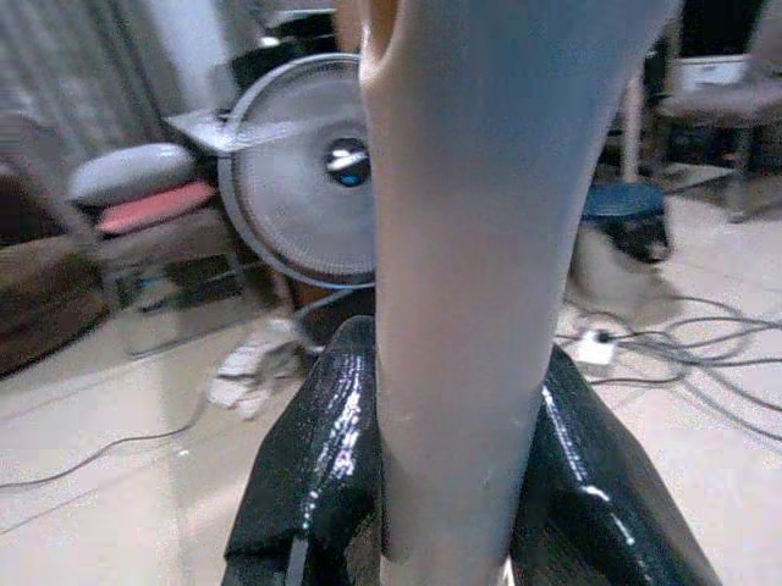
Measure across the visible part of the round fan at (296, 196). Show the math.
Real span ≈ 38.7 cm
Edges: (285, 65), (304, 281)
Apparent span = √((304 - 285)² + (281 - 65)²) = 217 px
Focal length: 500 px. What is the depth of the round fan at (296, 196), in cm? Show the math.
Distance from the camera = focal length × real span / apparent span = 500 × 38.7 / 217 = 89.2 cm
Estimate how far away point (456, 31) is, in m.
0.057
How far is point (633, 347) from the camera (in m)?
1.195
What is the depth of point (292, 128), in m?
0.871
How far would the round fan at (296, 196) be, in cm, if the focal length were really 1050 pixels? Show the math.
Distance from the camera = focal length × real span / apparent span = 1050 × 38.7 / 217 = 187.3 cm
